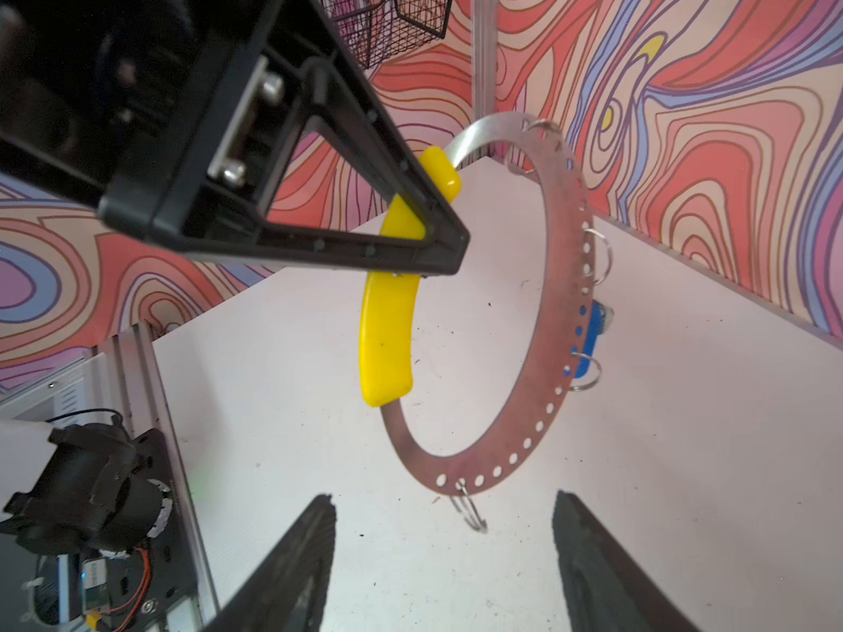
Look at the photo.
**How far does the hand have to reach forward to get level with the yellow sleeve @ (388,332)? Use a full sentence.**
Counting only the direction the gripper points, the yellow sleeve @ (388,332) is ahead of the jaw tips by 3.9 cm.

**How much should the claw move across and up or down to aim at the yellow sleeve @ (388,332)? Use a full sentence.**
Lining the jaws up with the yellow sleeve @ (388,332) requires a translation of 1.5 cm left and 2.9 cm up.

